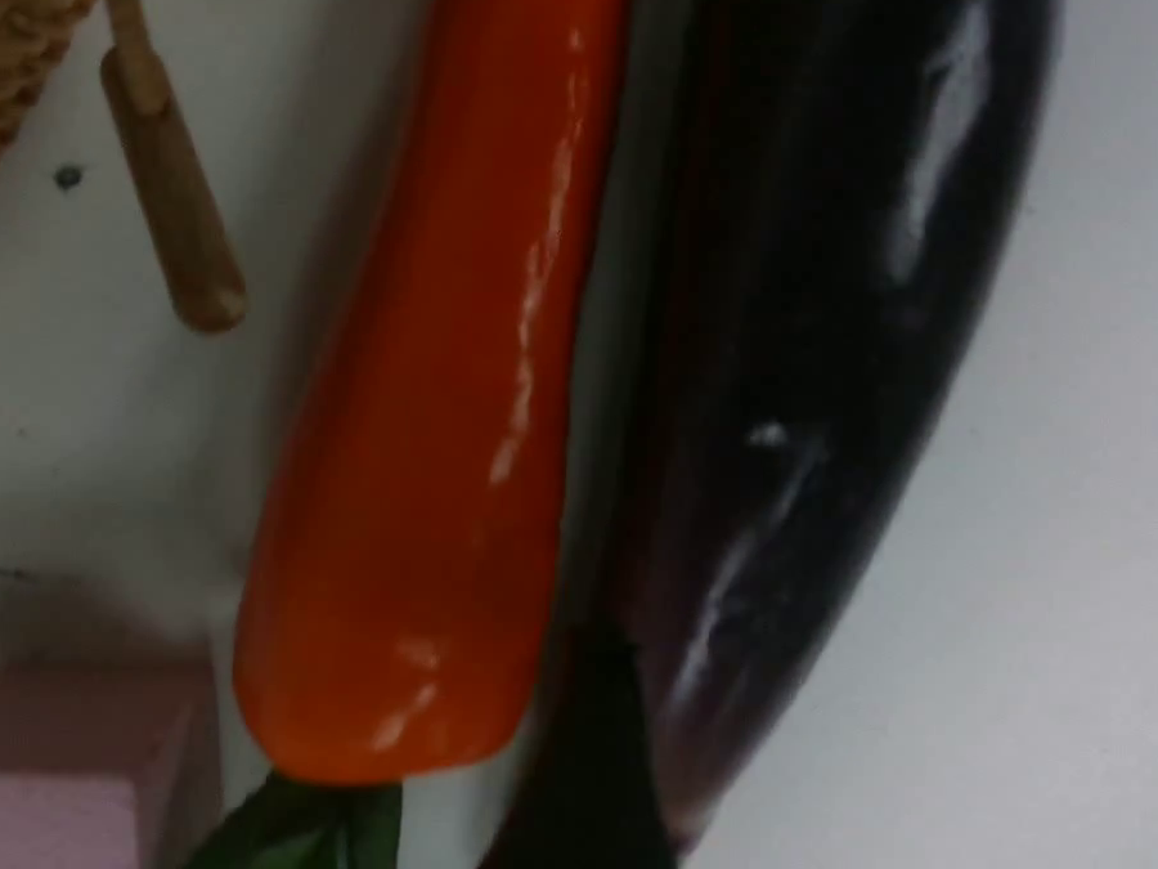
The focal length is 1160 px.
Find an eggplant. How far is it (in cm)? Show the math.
Location: (807, 328)
Endpoints: (642, 373), (926, 444)
Size in pixels = √((926 − 642)² + (444 − 373)²) = 293 px
Physical size ≈ 3.6 cm
Distance = focal length × physical size / size in pixels = 1160 × 3.6 / 293 = 14.3 cm
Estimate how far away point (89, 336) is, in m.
0.178
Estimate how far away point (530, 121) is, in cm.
14.0
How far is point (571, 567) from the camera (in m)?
0.176
